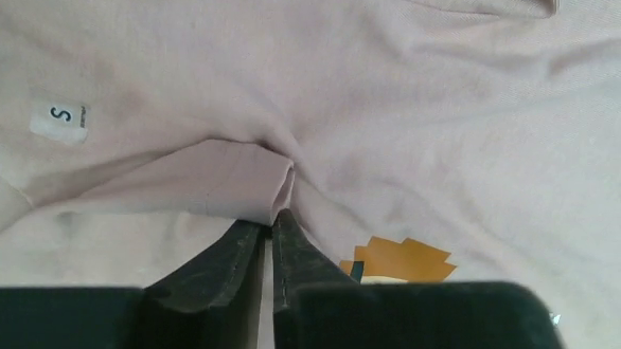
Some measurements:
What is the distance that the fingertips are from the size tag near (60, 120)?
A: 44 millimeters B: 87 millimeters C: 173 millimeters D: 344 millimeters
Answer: B
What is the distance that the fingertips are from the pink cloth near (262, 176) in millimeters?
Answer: 15 millimeters.
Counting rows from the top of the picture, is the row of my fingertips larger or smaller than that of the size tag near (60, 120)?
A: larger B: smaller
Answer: A
